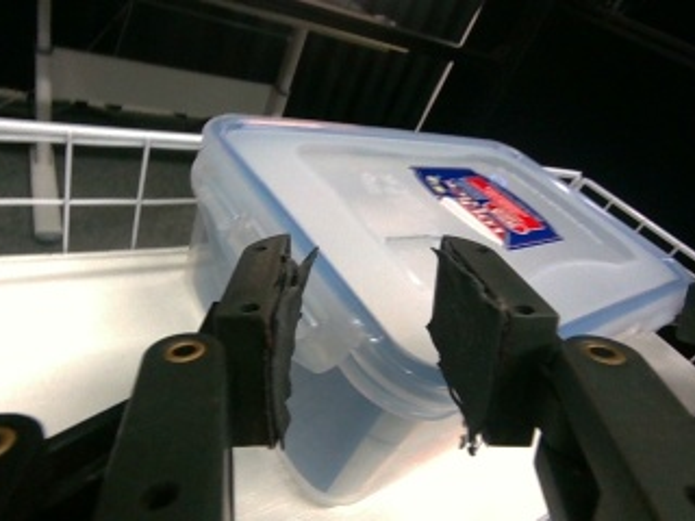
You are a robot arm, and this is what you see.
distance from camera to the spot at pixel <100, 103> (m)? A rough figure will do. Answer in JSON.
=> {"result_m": 1.5}
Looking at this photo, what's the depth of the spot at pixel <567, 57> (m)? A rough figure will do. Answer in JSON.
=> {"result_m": 1.2}
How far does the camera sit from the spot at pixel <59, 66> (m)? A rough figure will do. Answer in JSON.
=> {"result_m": 1.4}
